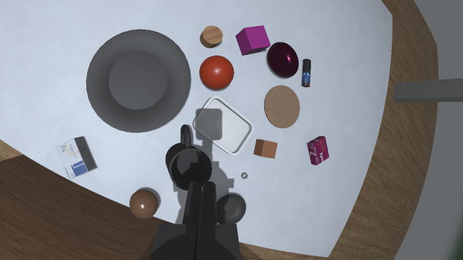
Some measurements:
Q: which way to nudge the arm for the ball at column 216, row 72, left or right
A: right
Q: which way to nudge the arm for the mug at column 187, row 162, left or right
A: left
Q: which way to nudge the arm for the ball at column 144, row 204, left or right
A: left
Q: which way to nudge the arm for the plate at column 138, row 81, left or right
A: left
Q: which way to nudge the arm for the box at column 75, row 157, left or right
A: left
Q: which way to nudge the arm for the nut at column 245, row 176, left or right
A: right
